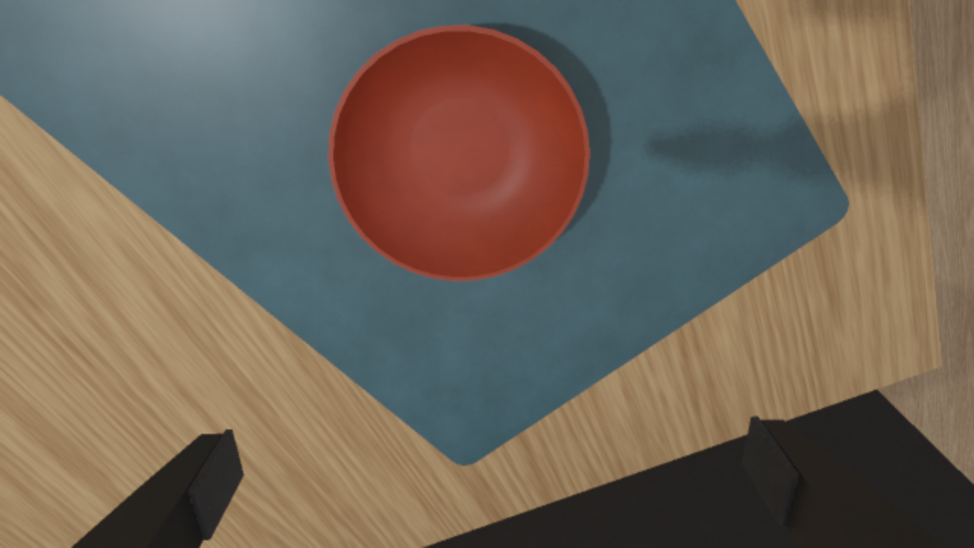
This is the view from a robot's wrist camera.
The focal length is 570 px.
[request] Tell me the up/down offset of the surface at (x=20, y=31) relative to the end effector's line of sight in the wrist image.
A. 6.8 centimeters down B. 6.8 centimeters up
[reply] B.
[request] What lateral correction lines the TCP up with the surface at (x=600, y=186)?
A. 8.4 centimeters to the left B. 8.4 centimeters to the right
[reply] B.
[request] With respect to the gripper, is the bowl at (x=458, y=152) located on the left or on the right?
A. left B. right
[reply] A.
